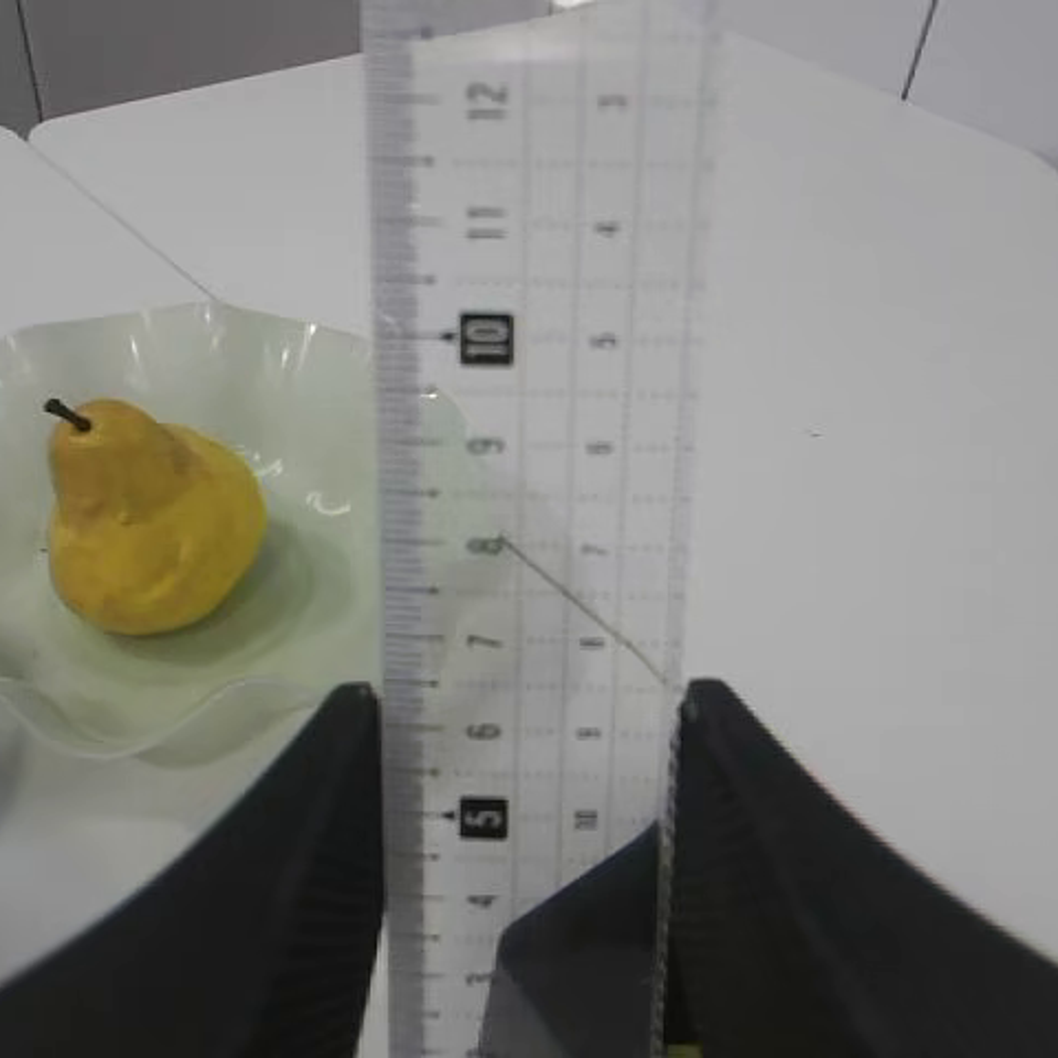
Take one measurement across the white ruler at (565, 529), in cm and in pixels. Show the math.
Real size ≈ 3.1 cm
Endpoints: (384, 529), (686, 529)
Size in pixels = 686 - 384 = 302 px
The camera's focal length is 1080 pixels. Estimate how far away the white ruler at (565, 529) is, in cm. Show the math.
Depth = focal length * real size / size in pixels = 1080 * 3.1 / 302 = 11.1 cm
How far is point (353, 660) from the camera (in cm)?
38.2
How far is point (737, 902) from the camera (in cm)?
8.9
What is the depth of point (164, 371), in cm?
44.5
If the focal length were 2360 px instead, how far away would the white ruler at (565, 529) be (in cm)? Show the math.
Depth = focal length * real size / size in pixels = 2360 * 3.1 / 302 = 24.2 cm
